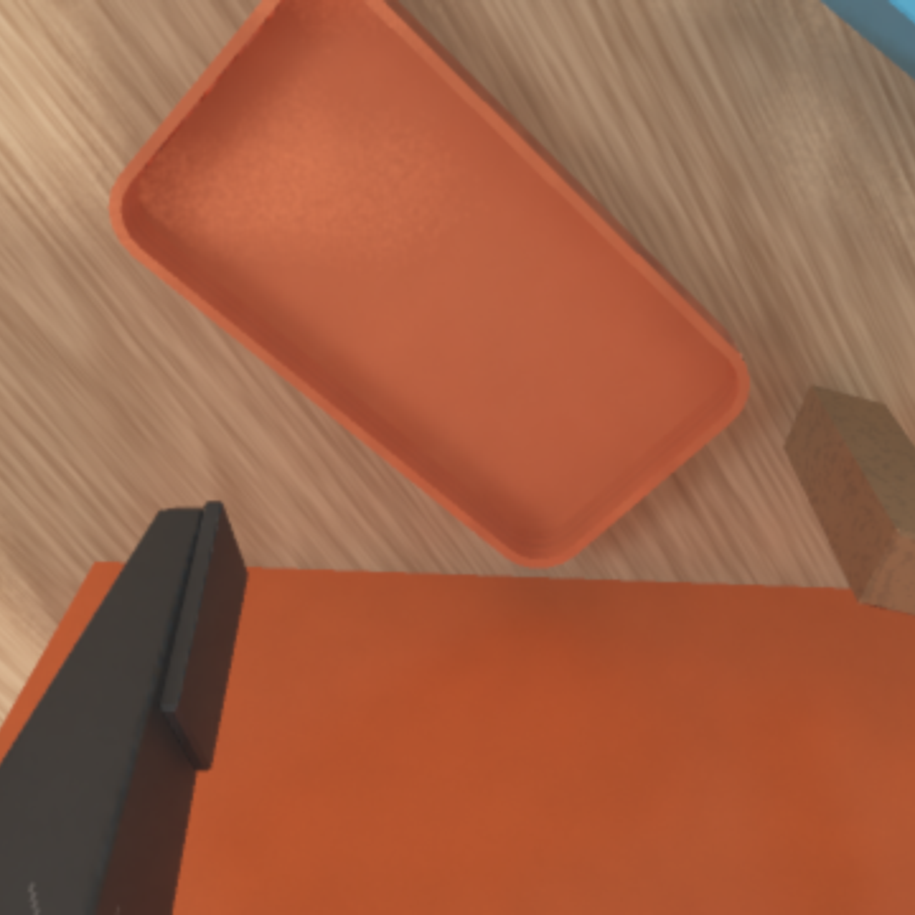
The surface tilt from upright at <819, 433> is 0°.
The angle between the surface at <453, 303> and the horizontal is 0°.
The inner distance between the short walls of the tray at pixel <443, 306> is 0.11 metres.
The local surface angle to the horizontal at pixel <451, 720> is 90°.
